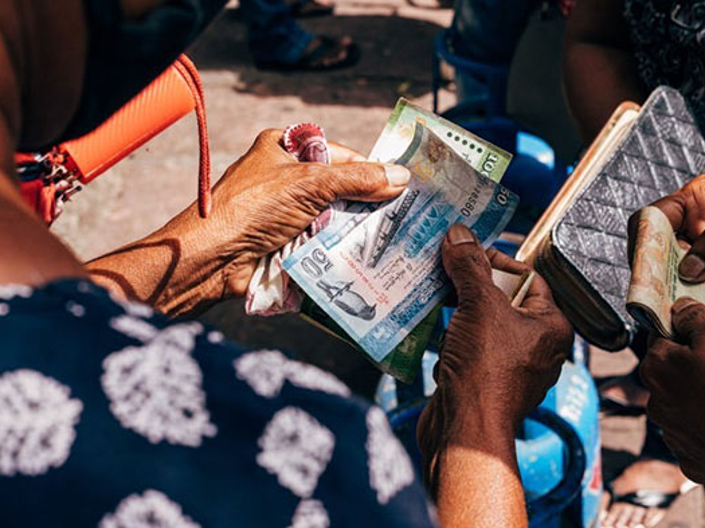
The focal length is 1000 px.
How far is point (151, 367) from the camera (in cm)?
32.8
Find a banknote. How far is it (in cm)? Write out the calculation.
Position in the image: (399, 247)
Opposite edges: (332, 317), (474, 169)
Size in pixels = √((474 − 332)² + (317 − 169)²) = 205 px
Real size ≈ 12.2 cm
Depth = focal length × real size ÷ size in pixels = 1000 × 12.2 ÷ 205 = 59.5 cm
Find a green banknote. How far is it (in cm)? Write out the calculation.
Position in the image: (360, 211)
Opposite edges: (365, 354), (435, 114)
Size in pixels = √((435 − 365)² + (354 − 114)²) = 250 px
Real size ≈ 15.3 cm
Depth = focal length × real size ÷ size in pixels = 1000 × 15.3 ÷ 250 = 61.2 cm
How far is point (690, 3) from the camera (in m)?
0.626
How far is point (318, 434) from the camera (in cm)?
33.5
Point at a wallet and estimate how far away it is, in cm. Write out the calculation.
Position in the image: (610, 210)
Opposite edges: (570, 317), (680, 94)
Size in pixels = √((680 − 570)² + (317 − 94)²) = 249 px
Real size ≈ 15.6 cm
Depth = focal length × real size ÷ size in pixels = 1000 × 15.6 ÷ 249 = 62.7 cm
